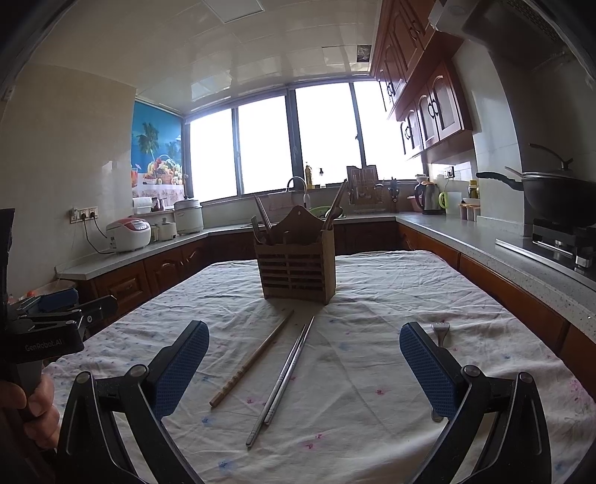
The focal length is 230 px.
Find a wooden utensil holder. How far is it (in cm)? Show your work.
Position in the image: (294, 271)
Opposite edges: (260, 277), (335, 263)
Span in pixels = √((335 - 260)² + (277 - 263)²) = 76 px
Actual span ≈ 15.6 cm
Distance from the camera = focal length × actual span / span in pixels = 230 × 15.6 / 76 = 47.2 cm
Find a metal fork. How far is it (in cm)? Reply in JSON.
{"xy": [441, 328], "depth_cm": 26.6}
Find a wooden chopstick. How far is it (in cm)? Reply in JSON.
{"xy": [216, 400], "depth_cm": 19.5}
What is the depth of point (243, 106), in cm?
218.9
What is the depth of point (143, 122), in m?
1.586
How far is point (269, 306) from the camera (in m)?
0.439
